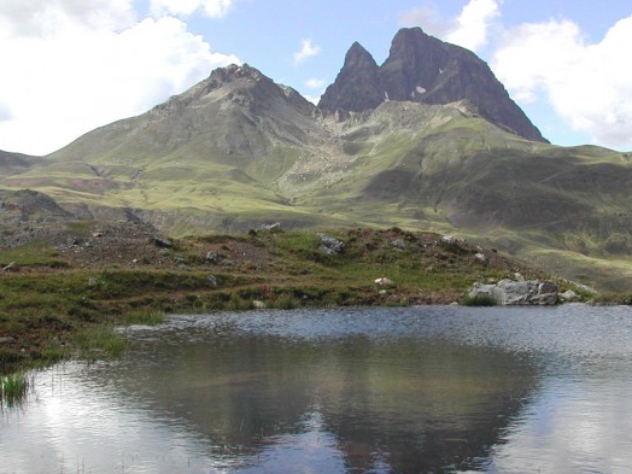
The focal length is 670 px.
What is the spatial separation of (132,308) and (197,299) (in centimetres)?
803

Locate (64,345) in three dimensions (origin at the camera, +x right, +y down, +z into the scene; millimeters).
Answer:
(-15130, 6585, 41685)

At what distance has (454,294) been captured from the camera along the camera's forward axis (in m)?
77.8

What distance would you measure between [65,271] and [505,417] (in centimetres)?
4840

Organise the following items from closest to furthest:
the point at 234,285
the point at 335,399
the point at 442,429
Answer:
the point at 442,429, the point at 335,399, the point at 234,285

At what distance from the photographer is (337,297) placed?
74815 millimetres

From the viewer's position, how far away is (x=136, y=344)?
4486 cm

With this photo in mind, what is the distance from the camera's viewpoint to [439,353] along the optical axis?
41860 millimetres

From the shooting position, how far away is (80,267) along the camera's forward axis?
68.5m

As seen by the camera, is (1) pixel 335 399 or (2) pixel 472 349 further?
(2) pixel 472 349

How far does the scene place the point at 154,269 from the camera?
71463 mm

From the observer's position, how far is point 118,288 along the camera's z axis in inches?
2456

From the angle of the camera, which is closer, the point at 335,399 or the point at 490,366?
the point at 335,399

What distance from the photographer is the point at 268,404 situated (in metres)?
29.0

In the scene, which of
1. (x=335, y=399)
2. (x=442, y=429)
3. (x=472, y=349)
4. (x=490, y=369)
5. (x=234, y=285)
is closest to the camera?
(x=442, y=429)

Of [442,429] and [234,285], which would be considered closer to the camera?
[442,429]

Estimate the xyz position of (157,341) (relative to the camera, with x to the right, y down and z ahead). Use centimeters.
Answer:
(-1063, 709, 4604)

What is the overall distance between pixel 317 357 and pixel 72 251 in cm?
4322

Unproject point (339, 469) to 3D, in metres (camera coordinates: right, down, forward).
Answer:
(0.73, 7.13, 20.47)

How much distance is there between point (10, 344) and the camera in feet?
127

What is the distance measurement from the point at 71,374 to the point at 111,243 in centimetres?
4658

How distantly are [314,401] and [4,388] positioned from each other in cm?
1316

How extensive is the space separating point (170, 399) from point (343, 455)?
1072 centimetres
